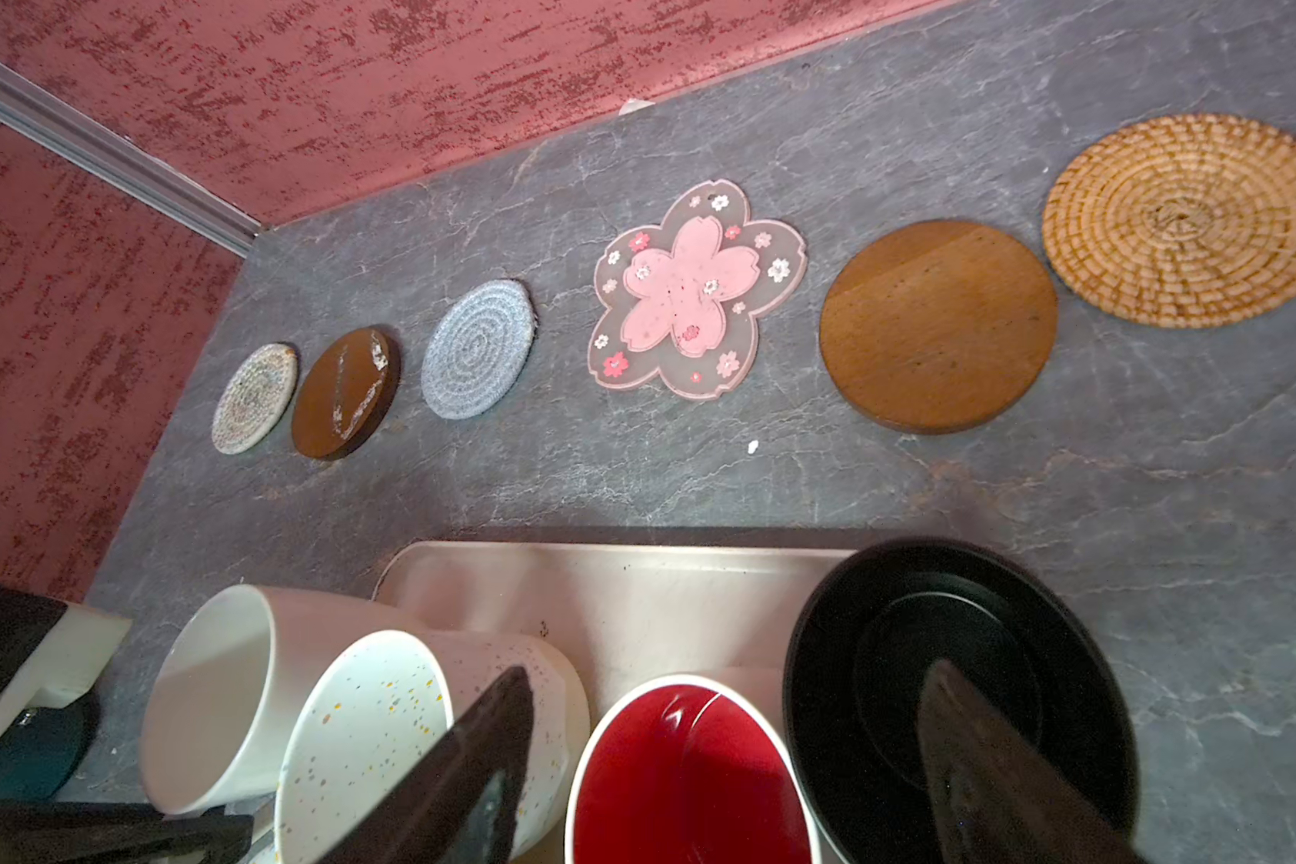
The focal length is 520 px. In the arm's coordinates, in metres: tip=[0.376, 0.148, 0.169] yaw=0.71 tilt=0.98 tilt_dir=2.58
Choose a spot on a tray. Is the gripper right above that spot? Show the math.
Tray: at (644, 611)
Going straight down, the gripper lands at: (807, 695)
Gap right in the picture ≈ -0.107 m
Gap up in the picture ≈ 0.033 m
Picture right, in the arm's axes = (cos(yaw), sin(yaw)) = (cos(0.71), sin(0.71)) = (0.758, 0.652)
Picture up, in the arm's axes = (-sin(yaw), cos(yaw)) = (-0.652, 0.758)
Move = gap right × picture right + gap up × picture up = -0.107 × (0.758, 0.652) + 0.033 × (-0.652, 0.758) = (-0.103, -0.045) m
New position = tip + move = (0.376, 0.148) + (-0.103, -0.045) = (0.273, 0.103) m
Distance to move = √((-0.103)² + (-0.045)²) = 0.112 m
Lined up (within 0.02 m)? 0.112 ≥ 0.02, so no
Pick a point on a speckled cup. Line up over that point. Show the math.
Speckled cup: at (398, 688)
Going straight down, the gripper lands at: (807, 695)
Gap right in the picture ≈ -0.198 m
Gap up in the picture ≈ -0.001 m
Picture right, in the arm's axes = (cos(yaw), sin(yaw)) = (cos(0.71), sin(0.71)) = (0.758, 0.652)
Picture up, in the arm's axes = (-sin(yaw), cos(yaw)) = (-0.652, 0.758)
Move = gap right × picture right + gap up × picture up = -0.198 × (0.758, 0.652) + (-0.001) × (-0.652, 0.758) = (-0.149, -0.130) m
New position = tip + move = (0.376, 0.148) + (-0.149, -0.130) = (0.227, 0.018) m
Distance to move = √((-0.149)² + (-0.130)²) = 0.198 m
Lined up to begin with (within 0.02 m)? 0.198 ≥ 0.02, so no
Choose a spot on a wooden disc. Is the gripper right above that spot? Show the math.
Wooden disc: at (941, 306)
Going straight down, the gripper lands at: (807, 695)
Gap right in the picture ≈ 0.058 m
Gap up in the picture ≈ 0.161 m
Picture right, in the arm's axes = (cos(yaw), sin(yaw)) = (cos(0.71), sin(0.71)) = (0.758, 0.652)
Picture up, in the arm's axes = (-sin(yaw), cos(yaw)) = (-0.652, 0.758)
Move = gap right × picture right + gap up × picture up = 0.058 × (0.758, 0.652) + 0.161 × (-0.652, 0.758) = (-0.061, 0.160) m
New position = tip + move = (0.376, 0.148) + (-0.061, 0.160) = (0.315, 0.308) m
Distance to move = √((-0.061)² + 0.160²) = 0.171 m
Lined up (within 0.02 m)? 0.171 ≥ 0.02, so no
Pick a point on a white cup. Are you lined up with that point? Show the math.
White cup: at (248, 658)
Going straight down, the gripper lands at: (807, 695)
Gap right in the picture ≈ -0.269 m
Gap up in the picture ≈ 0.009 m
Picture right, in the arm's axes = (cos(yaw), sin(yaw)) = (cos(0.71), sin(0.71)) = (0.758, 0.652)
Picture up, in the arm's axes = (-sin(yaw), cos(yaw)) = (-0.652, 0.758)
Move = gap right × picture right + gap up × picture up = -0.269 × (0.758, 0.652) + 0.009 × (-0.652, 0.758) = (-0.210, -0.169) m
New position = tip + move = (0.376, 0.148) + (-0.210, -0.169) = (0.166, -0.021) m
Distance to move = √((-0.210)² + (-0.169)²) = 0.270 m
Lined up (within 0.02 m)? 0.270 ≥ 0.02, so no
